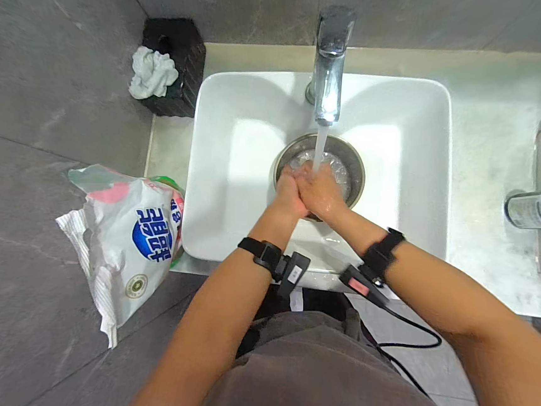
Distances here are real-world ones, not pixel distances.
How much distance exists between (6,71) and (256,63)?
0.476 meters

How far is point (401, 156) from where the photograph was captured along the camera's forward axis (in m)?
0.515

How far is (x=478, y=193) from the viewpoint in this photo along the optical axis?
538 millimetres

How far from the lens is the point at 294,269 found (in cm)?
35.7

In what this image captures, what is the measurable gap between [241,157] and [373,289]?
39.4 centimetres

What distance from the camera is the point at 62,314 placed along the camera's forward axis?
1.369 ft

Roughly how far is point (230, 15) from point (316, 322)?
66.5 centimetres

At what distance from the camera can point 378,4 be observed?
0.480 m

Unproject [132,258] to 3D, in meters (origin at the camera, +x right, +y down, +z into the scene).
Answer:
(-0.210, 0.084, 0.361)

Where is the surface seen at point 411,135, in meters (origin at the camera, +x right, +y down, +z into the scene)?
(0.293, -0.140, 0.494)

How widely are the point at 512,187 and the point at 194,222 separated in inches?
27.31

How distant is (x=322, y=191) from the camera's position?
1.294 ft

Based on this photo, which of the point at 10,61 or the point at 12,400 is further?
the point at 12,400

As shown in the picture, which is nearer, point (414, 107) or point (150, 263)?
point (150, 263)

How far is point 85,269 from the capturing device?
282 millimetres

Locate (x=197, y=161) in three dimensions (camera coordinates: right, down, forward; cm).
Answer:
(-14.7, -8.4, 47.7)

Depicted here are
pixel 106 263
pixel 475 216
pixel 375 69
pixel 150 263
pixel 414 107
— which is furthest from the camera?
pixel 375 69

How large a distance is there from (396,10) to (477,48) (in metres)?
0.234

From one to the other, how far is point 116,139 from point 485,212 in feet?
2.703

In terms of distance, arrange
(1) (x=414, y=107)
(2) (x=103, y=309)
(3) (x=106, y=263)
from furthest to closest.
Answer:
(1) (x=414, y=107) > (3) (x=106, y=263) > (2) (x=103, y=309)

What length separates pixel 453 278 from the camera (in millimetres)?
271

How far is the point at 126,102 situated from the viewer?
0.521 m

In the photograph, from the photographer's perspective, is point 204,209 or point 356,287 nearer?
point 356,287
